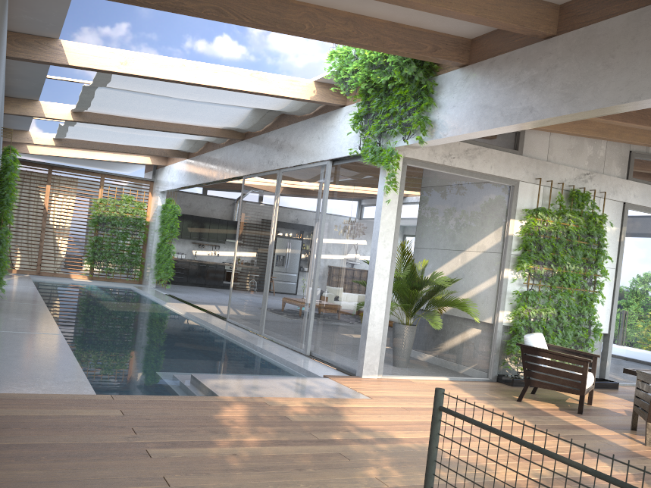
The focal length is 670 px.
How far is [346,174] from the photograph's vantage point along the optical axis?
901 centimetres

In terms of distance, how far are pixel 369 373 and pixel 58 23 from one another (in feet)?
16.6

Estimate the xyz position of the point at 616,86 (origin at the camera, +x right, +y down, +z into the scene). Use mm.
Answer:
(2158, -1171, 4991)

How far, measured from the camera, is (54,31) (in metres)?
7.24

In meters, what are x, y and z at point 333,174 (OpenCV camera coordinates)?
(0.12, -0.96, 9.36)

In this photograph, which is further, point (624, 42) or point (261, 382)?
point (261, 382)

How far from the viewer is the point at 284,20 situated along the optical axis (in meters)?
5.86

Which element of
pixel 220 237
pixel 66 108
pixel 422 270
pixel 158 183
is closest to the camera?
pixel 422 270

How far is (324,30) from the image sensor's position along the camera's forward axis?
602 centimetres

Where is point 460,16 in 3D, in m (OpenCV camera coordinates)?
(1.06, -1.79, 5.31)

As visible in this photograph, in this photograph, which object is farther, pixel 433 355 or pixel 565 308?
pixel 565 308

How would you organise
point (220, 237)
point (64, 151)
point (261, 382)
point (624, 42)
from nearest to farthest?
point (624, 42)
point (261, 382)
point (64, 151)
point (220, 237)

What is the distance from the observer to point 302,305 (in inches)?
377

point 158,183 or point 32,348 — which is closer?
point 32,348

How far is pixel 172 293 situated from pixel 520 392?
1163 cm

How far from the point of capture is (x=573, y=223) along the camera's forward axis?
354 inches

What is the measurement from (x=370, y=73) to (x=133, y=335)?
5.11 meters

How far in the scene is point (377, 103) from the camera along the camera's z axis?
8032 millimetres

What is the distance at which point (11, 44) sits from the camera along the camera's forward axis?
7316 mm

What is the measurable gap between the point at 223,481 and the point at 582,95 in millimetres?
3909

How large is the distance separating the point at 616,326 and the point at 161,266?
40.6 feet

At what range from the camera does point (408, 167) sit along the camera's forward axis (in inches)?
319

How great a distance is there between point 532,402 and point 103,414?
4.74m
